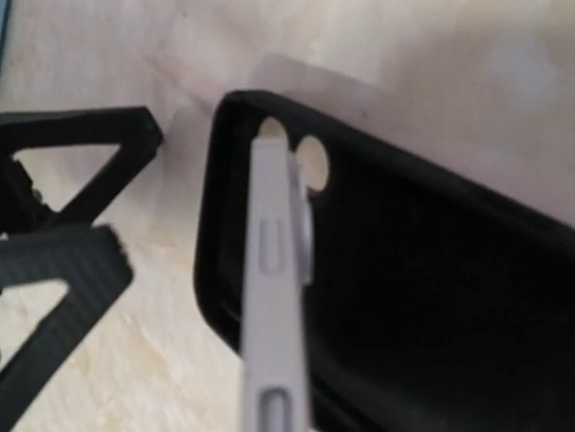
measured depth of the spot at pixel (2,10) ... 0.37 meters
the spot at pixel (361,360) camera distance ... 0.18 meters
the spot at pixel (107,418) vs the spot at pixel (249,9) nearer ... The spot at pixel (249,9)
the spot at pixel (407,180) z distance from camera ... 0.16 meters
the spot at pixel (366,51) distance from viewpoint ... 0.17 meters
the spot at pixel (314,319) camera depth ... 0.19 meters
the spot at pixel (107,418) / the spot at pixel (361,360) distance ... 0.18 meters
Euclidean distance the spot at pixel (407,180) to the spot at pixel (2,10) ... 0.30 meters
